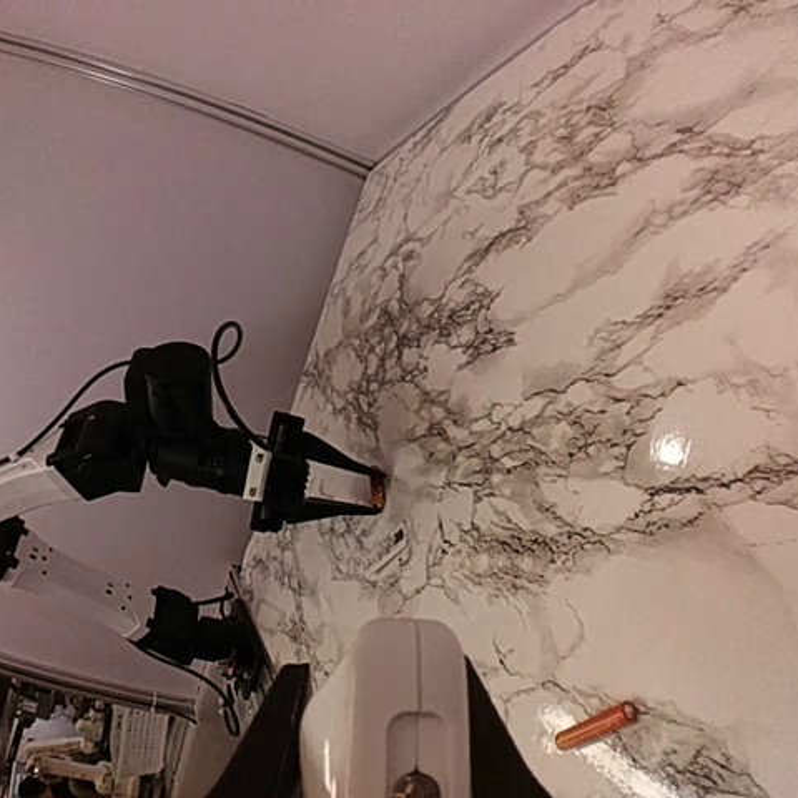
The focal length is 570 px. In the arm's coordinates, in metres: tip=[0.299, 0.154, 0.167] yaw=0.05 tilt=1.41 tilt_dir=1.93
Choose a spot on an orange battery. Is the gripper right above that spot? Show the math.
Orange battery: at (620, 715)
Where the gripper would land: (770, 683)
Error right in the picture: about -0.066 m
Error up in the picture: about 0.010 m (measured in the arm's xy plane; from this camera angle, the point appears below the landing spot)
Picture right, in the arm's axes = (cos(yaw), sin(yaw)) = (cos(0.05), sin(0.05)) = (0.999, 0.050)
Picture up, in the arm's axes = (-sin(yaw), cos(yaw)) = (-0.050, 0.999)
Move = error right * picture right + error up * picture up = -0.066 * (0.999, 0.050) + 0.010 * (-0.050, 0.999) = (-0.066, 0.007) m
Target = tip + move = (0.299, 0.154) + (-0.066, 0.007) = (0.233, 0.161) m
Distance to move = sqrt((-0.066)^2 + 0.007^2) = 0.066 m
Lined up (within 0.02 m)? 0.066 >= 0.02, so no
